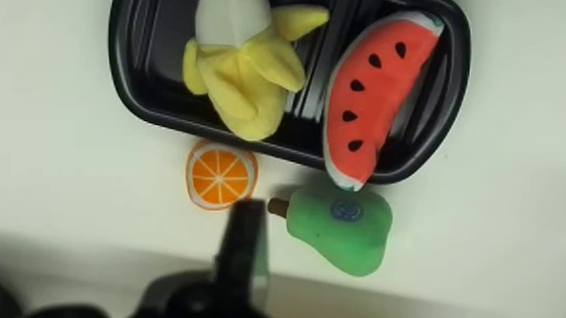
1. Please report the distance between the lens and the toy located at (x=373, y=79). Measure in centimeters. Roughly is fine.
52 centimeters
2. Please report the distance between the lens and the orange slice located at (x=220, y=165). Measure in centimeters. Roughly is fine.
56 centimeters
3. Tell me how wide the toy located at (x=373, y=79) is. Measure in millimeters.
53 millimeters
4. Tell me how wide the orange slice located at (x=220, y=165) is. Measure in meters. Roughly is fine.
0.05 meters
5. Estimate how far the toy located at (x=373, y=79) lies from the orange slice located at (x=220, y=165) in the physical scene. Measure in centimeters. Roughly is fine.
13 centimeters
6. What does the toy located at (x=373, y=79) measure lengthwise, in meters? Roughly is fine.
0.13 meters
